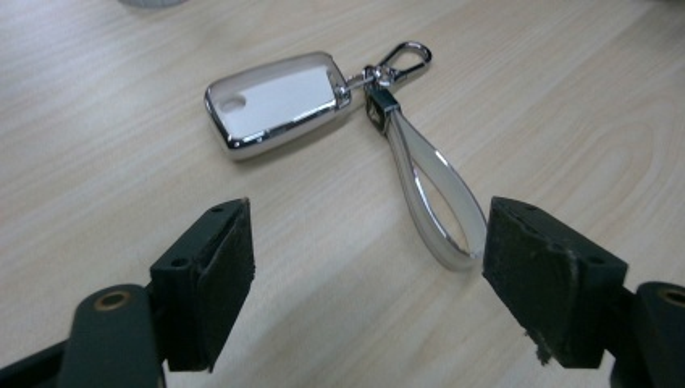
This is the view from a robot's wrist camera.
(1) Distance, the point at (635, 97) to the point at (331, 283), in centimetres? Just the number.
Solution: 19.9
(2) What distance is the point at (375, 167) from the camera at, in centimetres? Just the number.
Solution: 16.1
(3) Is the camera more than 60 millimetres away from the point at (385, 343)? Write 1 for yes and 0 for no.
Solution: 1
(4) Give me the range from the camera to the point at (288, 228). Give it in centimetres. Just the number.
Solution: 14.4
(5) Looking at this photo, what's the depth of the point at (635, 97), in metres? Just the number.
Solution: 0.195
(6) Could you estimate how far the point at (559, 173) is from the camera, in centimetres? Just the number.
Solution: 16.5
